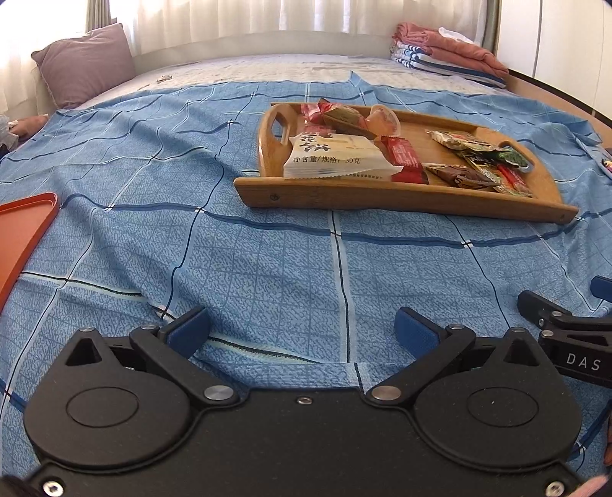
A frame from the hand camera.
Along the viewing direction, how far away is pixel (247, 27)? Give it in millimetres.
1220 mm.
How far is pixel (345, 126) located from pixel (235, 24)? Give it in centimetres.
145.7 cm.
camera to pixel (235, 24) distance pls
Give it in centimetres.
120.1 cm.
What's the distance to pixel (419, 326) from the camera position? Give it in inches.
4.3 in.
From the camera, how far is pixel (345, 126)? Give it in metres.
0.294 m.
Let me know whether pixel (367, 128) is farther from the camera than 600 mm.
No.
